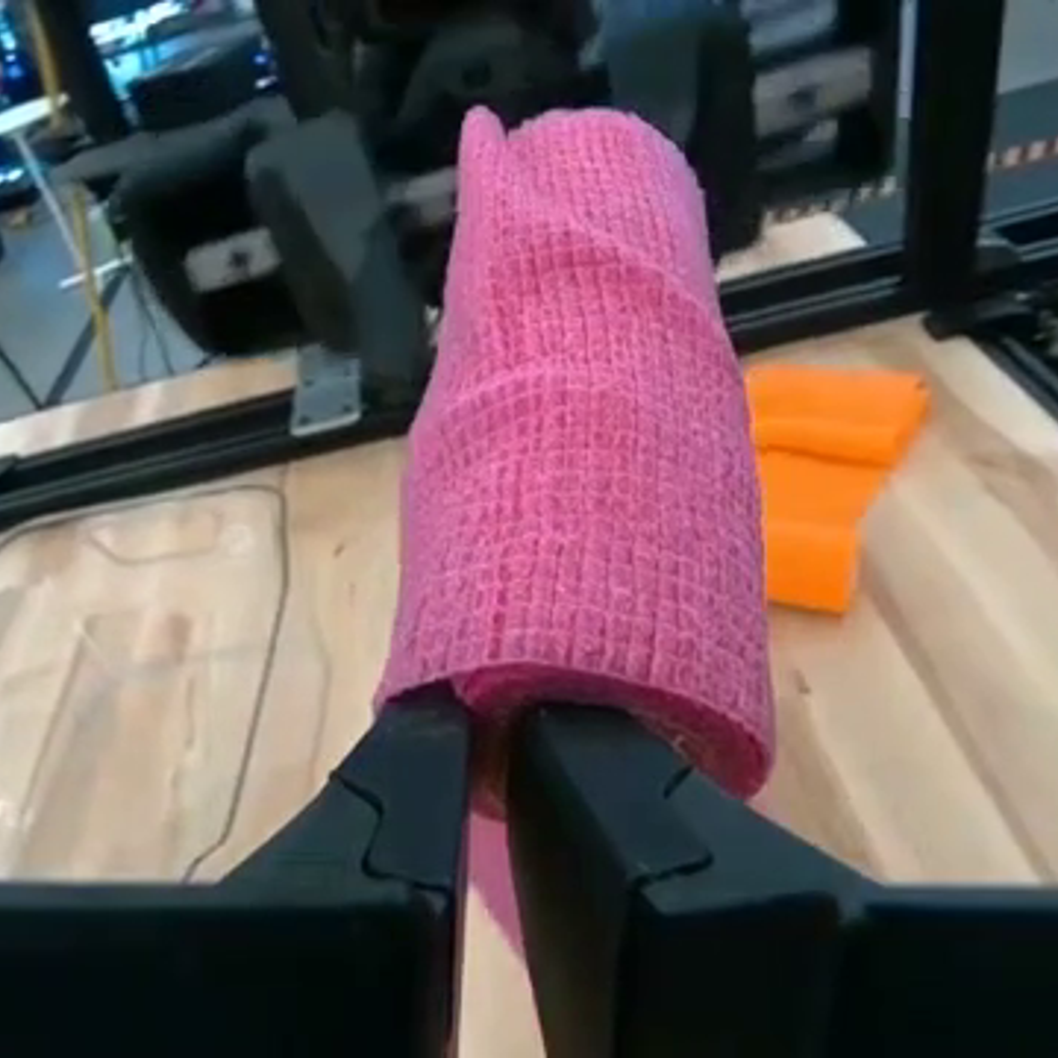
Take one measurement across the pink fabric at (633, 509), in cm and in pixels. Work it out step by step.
Actual size ≈ 4.1 cm
Edge pixels: (405, 523), (757, 502)
Size in pixels = √((757 − 405)² + (523 − 502)²) = 353 px
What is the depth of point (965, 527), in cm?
48.2
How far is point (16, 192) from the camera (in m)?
4.357
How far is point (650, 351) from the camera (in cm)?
11.2
